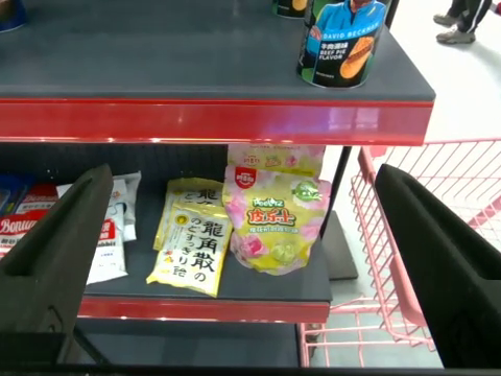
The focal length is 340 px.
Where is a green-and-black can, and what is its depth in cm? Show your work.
Position in the image: (343, 21)
Edge pixels: (305, 35), (375, 46)
Apparent size = √((375 - 305)² + (46 - 35)²) = 71 px
Real size ≈ 5.8 cm
Distance = focal length · real size / apparent size = 340 · 5.8 / 71 = 27.8 cm
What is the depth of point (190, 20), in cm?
43.7
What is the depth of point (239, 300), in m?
0.612
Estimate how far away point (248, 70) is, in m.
0.330
